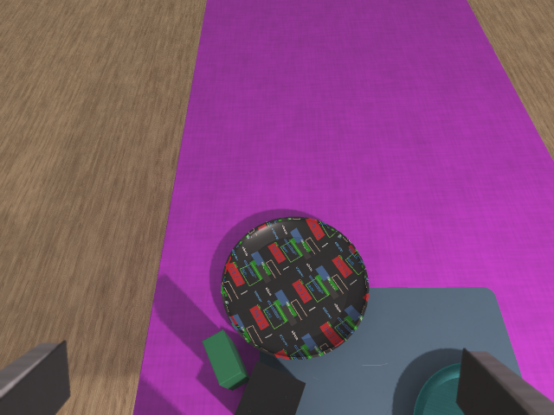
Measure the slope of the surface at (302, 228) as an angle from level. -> about 31 deg
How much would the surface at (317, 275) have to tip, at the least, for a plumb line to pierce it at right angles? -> about 0 deg
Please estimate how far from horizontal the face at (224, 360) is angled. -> about 0 deg
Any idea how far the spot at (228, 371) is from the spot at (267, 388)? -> about 6.0 centimeters
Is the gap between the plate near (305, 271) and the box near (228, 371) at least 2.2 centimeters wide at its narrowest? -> no
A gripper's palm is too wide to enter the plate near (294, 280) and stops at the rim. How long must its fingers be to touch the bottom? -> about 1.8 centimeters
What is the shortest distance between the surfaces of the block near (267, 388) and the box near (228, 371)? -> about 0.5 centimeters
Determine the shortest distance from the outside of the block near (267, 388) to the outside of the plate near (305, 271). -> about 1.5 centimeters
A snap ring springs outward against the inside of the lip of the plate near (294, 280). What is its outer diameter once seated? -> about 20.7 centimeters
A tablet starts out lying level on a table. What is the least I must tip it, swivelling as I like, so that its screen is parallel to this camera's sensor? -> about 31 deg
